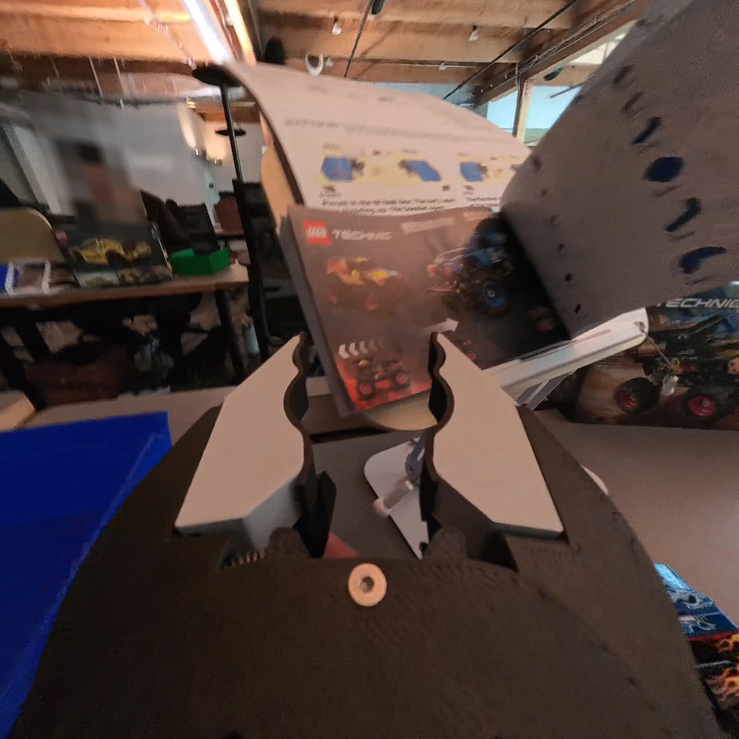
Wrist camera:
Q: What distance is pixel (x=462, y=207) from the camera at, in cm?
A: 24.1 cm
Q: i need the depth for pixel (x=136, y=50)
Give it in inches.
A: 175.2 in
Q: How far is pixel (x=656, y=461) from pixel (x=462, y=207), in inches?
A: 14.9 in
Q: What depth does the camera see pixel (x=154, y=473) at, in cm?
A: 7.1 cm
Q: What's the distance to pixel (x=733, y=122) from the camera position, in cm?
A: 11.5 cm
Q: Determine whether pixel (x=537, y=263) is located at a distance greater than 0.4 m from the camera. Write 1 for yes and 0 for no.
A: 0
